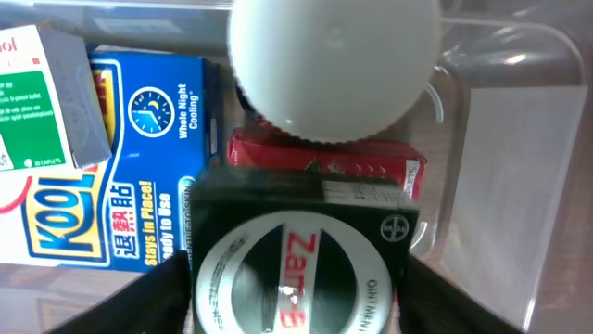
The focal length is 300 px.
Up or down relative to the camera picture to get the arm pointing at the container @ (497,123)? To be aimed dead at the container @ (497,123), I should move in my camera view up.
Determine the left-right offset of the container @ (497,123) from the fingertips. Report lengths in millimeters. To line the gripper up with the container @ (497,123), it needs to move 98 mm right.
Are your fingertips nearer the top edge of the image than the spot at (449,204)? No.
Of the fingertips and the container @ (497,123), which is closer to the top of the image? The container @ (497,123) is closer to the top edge than the fingertips.
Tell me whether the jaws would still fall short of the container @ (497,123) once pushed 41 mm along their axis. yes
